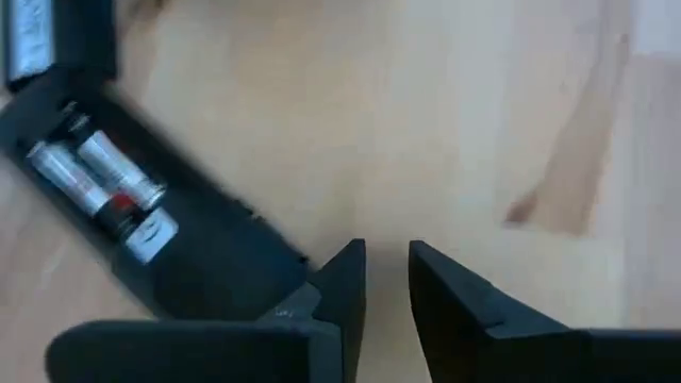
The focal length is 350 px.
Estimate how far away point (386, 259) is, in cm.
10.5
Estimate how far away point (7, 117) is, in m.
0.11
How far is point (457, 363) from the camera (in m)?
0.06
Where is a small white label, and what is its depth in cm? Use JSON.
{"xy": [154, 233], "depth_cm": 10.4}
